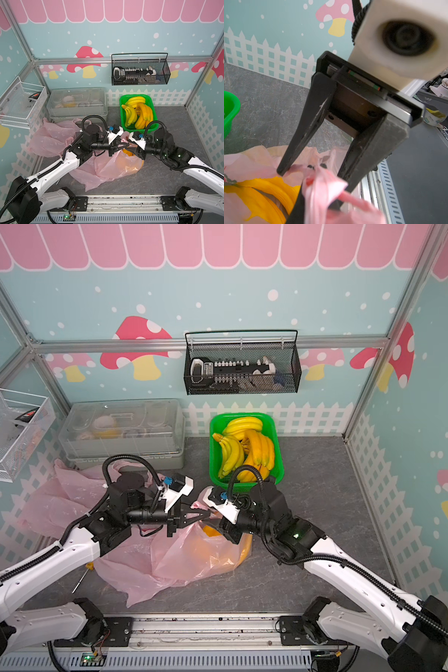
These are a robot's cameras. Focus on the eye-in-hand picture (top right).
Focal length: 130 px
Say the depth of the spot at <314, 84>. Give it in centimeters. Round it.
10 cm

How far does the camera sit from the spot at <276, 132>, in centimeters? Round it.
40 cm

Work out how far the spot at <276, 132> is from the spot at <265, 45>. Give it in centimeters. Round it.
45 cm

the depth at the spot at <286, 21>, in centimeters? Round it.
53 cm

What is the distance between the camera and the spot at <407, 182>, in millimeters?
464 mm

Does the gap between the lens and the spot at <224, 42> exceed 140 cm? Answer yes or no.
no

